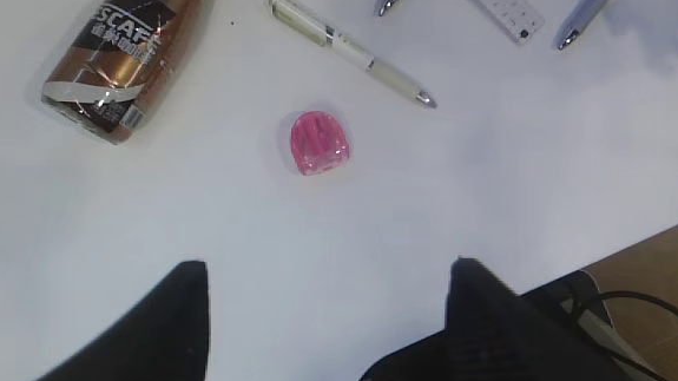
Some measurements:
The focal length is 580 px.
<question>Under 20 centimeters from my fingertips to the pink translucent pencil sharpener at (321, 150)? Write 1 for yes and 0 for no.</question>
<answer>0</answer>
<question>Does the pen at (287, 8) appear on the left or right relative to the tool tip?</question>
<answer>left</answer>
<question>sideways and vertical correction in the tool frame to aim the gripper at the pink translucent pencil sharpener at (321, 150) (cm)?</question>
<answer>0.2 centimeters left, then 6.8 centimeters down</answer>
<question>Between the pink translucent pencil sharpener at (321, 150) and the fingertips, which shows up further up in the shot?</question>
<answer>the pink translucent pencil sharpener at (321, 150)</answer>
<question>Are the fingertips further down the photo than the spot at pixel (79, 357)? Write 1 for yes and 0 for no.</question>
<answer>0</answer>
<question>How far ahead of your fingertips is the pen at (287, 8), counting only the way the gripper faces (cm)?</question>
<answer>31.1 centimeters</answer>
